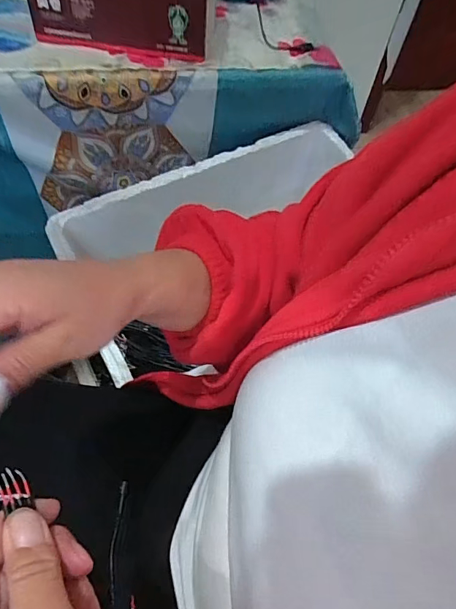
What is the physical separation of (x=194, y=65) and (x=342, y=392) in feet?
1.997

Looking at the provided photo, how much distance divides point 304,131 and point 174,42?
25.5cm

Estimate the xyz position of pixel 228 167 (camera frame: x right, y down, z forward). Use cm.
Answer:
(-0.3, -21.6, 76.4)

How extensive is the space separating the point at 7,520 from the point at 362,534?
0.154 meters

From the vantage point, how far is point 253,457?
241 millimetres

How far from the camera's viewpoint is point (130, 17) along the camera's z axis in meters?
0.649

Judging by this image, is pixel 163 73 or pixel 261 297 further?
pixel 163 73

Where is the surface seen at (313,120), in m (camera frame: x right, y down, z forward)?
(0.142, -0.300, 0.808)

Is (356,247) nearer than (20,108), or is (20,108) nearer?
(356,247)

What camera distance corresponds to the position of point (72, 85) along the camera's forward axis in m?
0.646

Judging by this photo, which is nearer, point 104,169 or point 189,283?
point 189,283

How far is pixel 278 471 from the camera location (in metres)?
0.223

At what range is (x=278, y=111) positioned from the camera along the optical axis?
771 mm

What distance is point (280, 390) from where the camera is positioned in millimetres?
255

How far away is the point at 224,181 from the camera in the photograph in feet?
2.529

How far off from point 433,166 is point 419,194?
1.5cm

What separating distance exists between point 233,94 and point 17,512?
68.6 cm

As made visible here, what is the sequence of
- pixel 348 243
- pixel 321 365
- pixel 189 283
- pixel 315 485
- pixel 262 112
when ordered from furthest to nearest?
pixel 262 112, pixel 189 283, pixel 348 243, pixel 321 365, pixel 315 485

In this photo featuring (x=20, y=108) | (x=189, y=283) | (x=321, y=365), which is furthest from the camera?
(x=20, y=108)

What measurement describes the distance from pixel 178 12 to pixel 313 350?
22.72 inches

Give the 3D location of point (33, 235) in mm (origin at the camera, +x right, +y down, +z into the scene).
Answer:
(-367, -120, 825)

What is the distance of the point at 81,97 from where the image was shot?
66.1cm

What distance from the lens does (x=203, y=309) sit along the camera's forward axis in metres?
0.330
